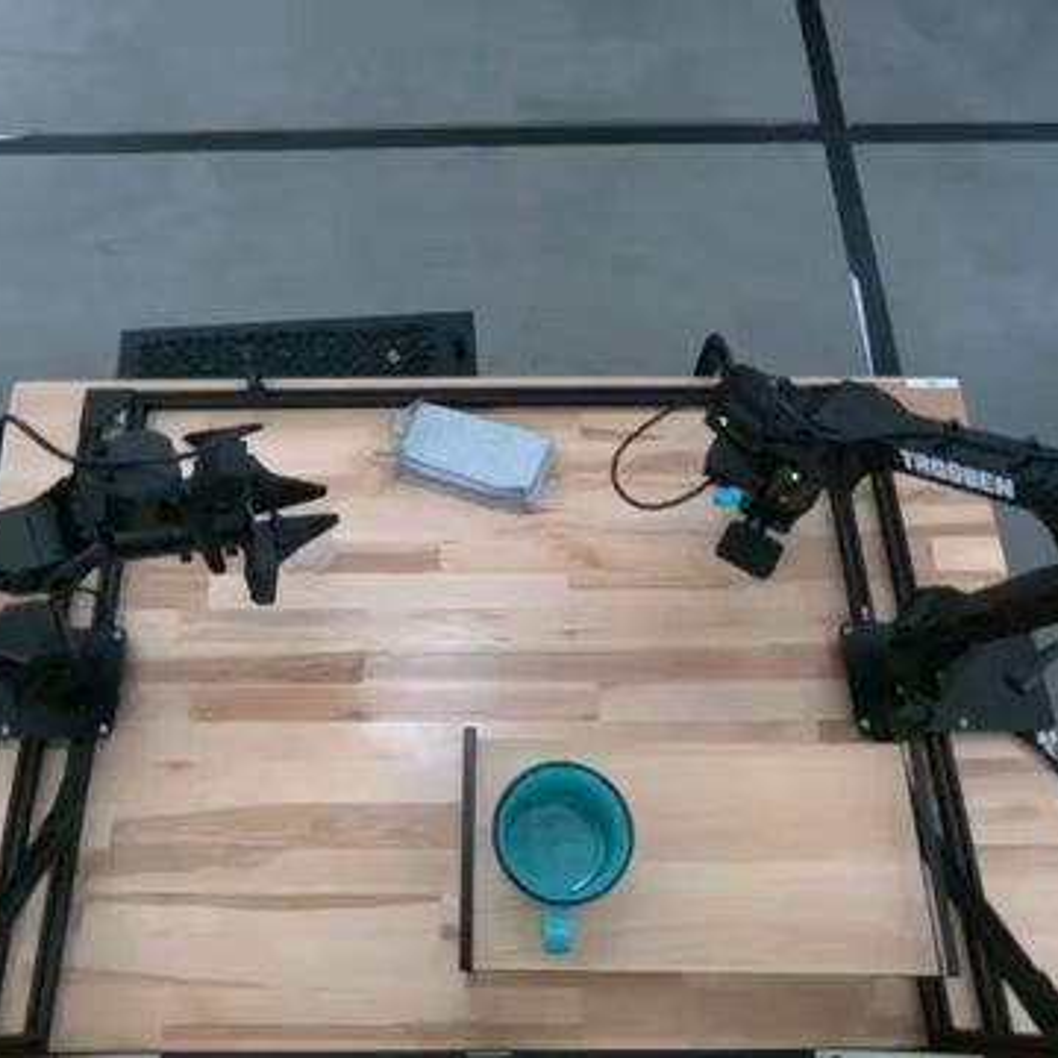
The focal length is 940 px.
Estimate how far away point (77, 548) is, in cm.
78.0
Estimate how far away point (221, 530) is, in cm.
83.8
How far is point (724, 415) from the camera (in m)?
0.889
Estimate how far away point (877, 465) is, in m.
0.791
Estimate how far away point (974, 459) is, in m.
0.718
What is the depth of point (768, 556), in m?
0.951
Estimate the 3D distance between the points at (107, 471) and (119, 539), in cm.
8.3
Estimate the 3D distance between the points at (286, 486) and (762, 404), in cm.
45.3
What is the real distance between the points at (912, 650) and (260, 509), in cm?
65.0
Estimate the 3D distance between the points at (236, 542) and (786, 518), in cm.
55.5
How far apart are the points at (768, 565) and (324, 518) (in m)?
0.447
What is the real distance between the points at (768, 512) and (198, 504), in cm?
56.6
